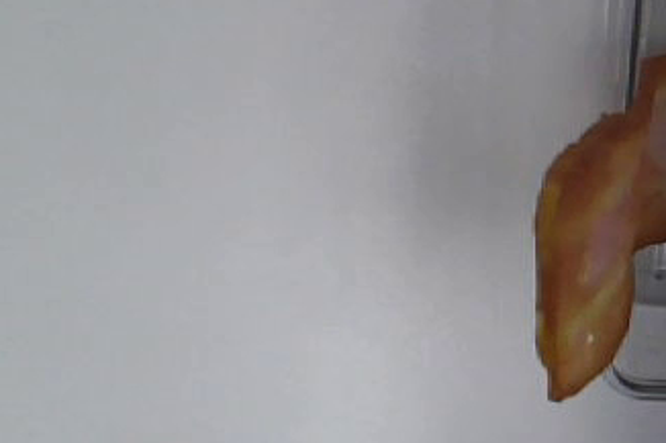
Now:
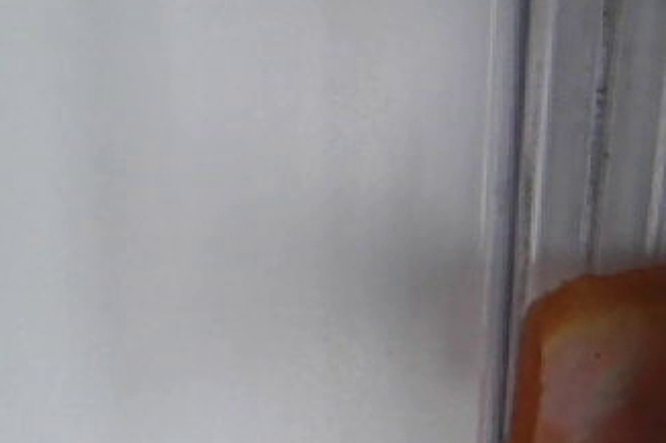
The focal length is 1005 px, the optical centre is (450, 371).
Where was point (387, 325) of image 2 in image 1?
[534, 96]
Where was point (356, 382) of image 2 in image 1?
[510, 141]
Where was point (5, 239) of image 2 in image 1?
[269, 34]
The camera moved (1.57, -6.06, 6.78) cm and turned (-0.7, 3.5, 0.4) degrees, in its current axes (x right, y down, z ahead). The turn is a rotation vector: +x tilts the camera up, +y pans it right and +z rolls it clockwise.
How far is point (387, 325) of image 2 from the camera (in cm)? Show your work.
In image 1: (534, 96)
Lens distortion: small
Corrected for the turn = (534, 96) rotated by (0.7, -3.5, -0.4) degrees = (471, 83)
Shift in y = 83 - 325 = -242 px
Pixels from centre = 83 - 371 = -288 px
Depth = (focal length * move down - pixels from centre * move ahead) / shift = (1005 * (-6.06) - (-288) * 6.78) / (-242) = (-6090.3 - (-1952.64)) / (-242) = -4137.66 / (-242) = 17.1 cm
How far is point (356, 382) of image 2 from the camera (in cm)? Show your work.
In image 1: (510, 141)
Lens distortion: small
Corrected for the turn = (510, 141) rotated by (0.7, -3.5, -0.4) degrees = (447, 128)
Shift in y = 128 - 382 = -254 px
Pixels from centre = 128 - 371 = -243 px
Depth = (focal length * move down - pixels from centre * move ahead) / shift = (1005 * (-6.06) - (-243) * 6.78) / (-254) = (-6090.3 - (-1647.54)) / (-254) = -4442.76 / (-254) = 17.5 cm
